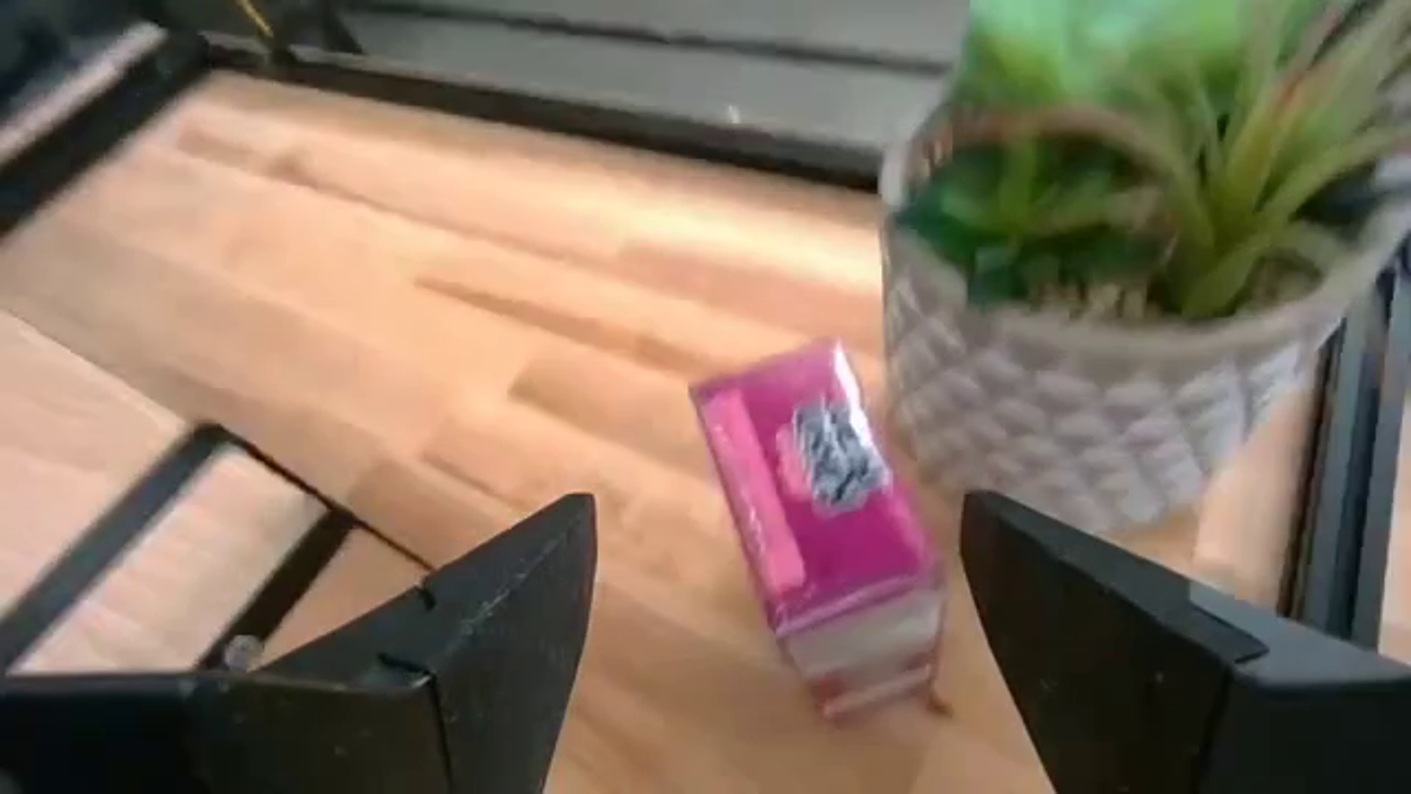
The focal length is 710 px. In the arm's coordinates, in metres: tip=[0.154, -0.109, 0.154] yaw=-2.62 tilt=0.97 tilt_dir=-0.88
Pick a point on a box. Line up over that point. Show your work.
Box: pixel (821, 519)
Spot straight below the gripper: (822, 628)
Error right in the picture ≈ 0.003 m
Error up in the picture ≈ 0.023 m
Picture right, in the arm's axes = (cos(yaw), sin(yaw)) = (cos(-2.62), sin(-2.62)) = (-0.867, -0.498)
Picture up, in the arm's axes = (-sin(yaw), cos(yaw)) = (0.498, -0.867)
Move = error right · picture right + error up · picture up = 0.003 · (-0.867, -0.498) + 0.023 · (0.498, -0.867) = (0.009, -0.021) m
Target = tip + move = (0.154, -0.109) + (0.009, -0.021) = (0.163, -0.130) m
Length of the move = √(0.009² + (-0.021)²) = 0.023 m
Lined up already (within 0.02 m)? 0.023 ≥ 0.02, so no
